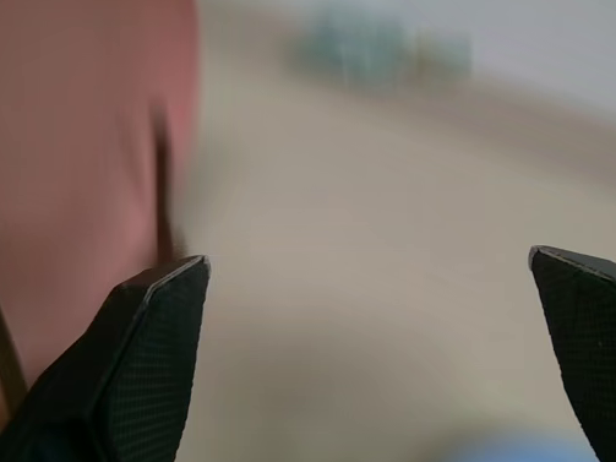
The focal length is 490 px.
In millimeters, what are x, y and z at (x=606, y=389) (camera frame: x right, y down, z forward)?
(47, 25, 73)

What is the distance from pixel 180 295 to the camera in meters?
0.084

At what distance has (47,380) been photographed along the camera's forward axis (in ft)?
0.200

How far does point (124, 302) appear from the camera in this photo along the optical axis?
7.3 centimetres

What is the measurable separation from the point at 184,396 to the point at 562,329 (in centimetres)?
7.1

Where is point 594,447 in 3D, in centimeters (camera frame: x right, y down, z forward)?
(4.7, 3.6, 7.7)

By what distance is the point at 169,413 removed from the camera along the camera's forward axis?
77mm

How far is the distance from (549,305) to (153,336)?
74 millimetres

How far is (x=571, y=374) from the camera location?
0.084 meters

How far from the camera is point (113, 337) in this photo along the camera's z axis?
66 millimetres

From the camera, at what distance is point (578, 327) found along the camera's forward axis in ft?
0.268

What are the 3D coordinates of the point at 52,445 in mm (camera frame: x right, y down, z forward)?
(-29, 25, 55)

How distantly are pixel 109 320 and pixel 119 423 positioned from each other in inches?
0.58

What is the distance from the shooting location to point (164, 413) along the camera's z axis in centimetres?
7.5

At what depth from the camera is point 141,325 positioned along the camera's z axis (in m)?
0.069
